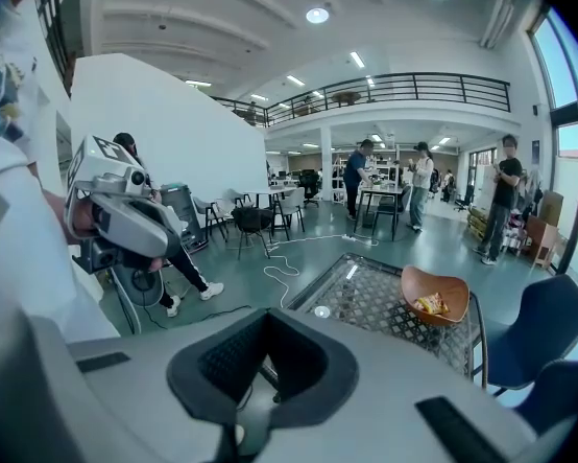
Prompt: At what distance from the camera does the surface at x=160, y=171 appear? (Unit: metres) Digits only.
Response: 1.92

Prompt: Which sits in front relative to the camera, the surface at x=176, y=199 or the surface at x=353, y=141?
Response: surface at x=176, y=199

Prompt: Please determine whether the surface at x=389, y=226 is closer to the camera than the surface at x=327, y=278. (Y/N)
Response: N

